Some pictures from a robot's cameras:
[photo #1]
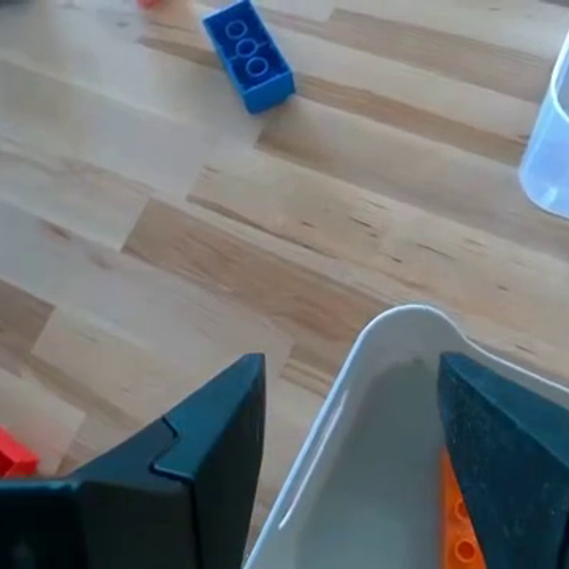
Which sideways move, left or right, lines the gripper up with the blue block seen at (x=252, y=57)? left
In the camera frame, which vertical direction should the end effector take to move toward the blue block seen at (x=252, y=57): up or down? up
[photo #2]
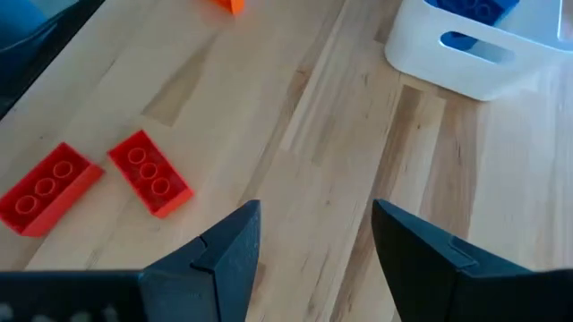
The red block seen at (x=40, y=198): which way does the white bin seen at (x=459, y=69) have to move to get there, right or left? left
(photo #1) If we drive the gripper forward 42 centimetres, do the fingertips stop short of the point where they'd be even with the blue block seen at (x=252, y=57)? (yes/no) No
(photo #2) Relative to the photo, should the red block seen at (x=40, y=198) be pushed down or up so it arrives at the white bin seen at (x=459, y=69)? up
